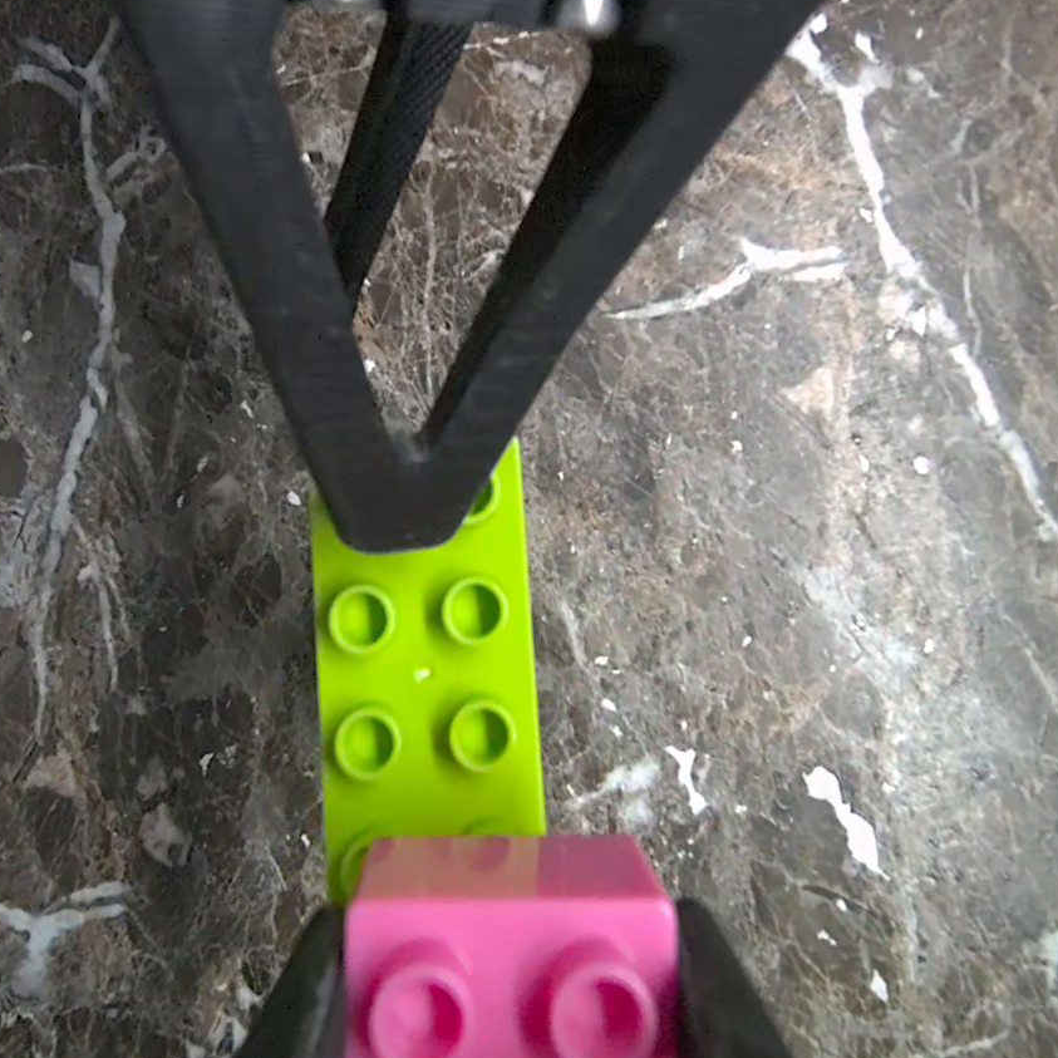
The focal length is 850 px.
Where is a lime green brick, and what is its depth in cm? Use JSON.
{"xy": [417, 616], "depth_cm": 12.2}
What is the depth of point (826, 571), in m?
0.244
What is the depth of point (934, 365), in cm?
24.9
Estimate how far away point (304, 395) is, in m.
0.093
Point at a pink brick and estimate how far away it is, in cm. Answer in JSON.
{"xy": [508, 940], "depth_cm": 8.0}
